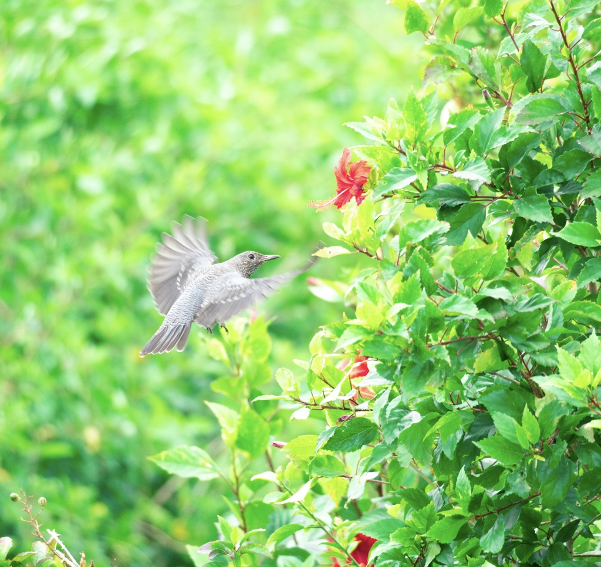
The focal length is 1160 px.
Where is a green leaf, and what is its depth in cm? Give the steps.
Position in the image: (188, 463)
Edges: (148, 457), (218, 469)
Size in the image = √((218 − 148)² + (469 − 457)²) = 71 px
Real size ≈ 7.4 cm
Distance from the camera = focal length × real size / size in the image = 1160 × 7.4 / 71 = 120.9 cm
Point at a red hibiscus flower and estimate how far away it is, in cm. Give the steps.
Position in the image: (347, 182)
Edges: (322, 210), (362, 159)
Size in the image = √((362 − 322)² + (210 − 159)²) = 65 px
Real size ≈ 6.0 cm
Distance from the camera = focal length × real size / size in the image = 1160 × 6.0 / 65 = 107.1 cm
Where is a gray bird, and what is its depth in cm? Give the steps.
Position in the image: (201, 284)
Edges: (140, 353), (276, 255)
Size in the image = √((276 − 140)² + (353 − 255)²) = 168 px
Real size ≈ 19.6 cm
Distance from the camera = focal length × real size / size in the image = 1160 × 19.6 / 168 = 135.3 cm
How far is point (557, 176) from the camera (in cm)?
101.7
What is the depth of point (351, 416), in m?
1.021
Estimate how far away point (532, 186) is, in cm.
101.1
